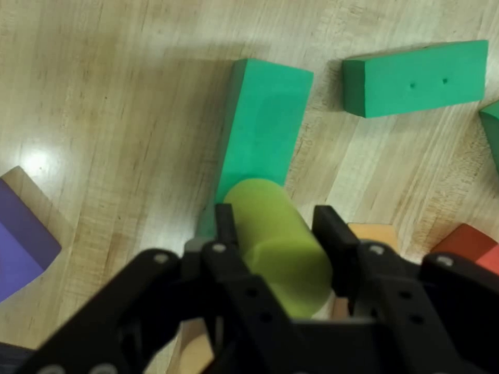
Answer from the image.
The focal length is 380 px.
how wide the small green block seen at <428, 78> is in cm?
3.7 cm
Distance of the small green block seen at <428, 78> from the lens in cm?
23.9 cm
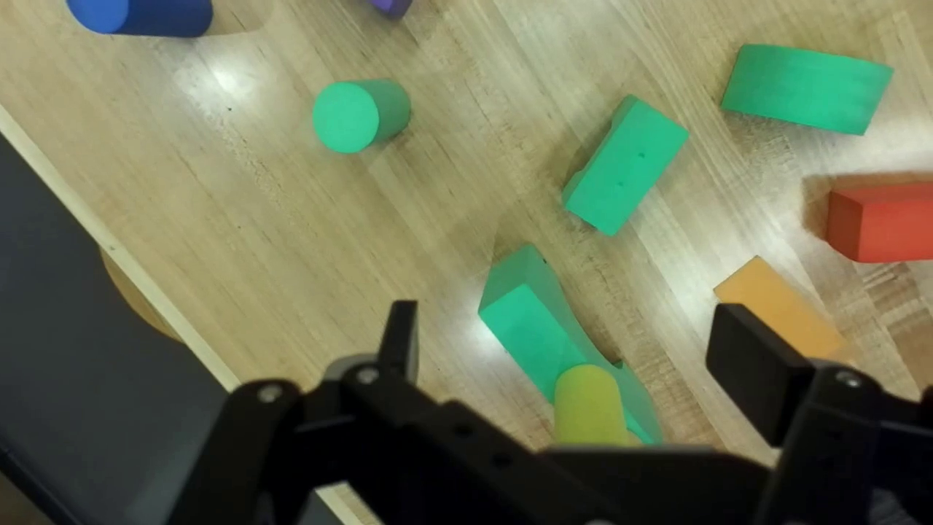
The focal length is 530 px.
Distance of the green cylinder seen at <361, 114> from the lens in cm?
28.8 cm
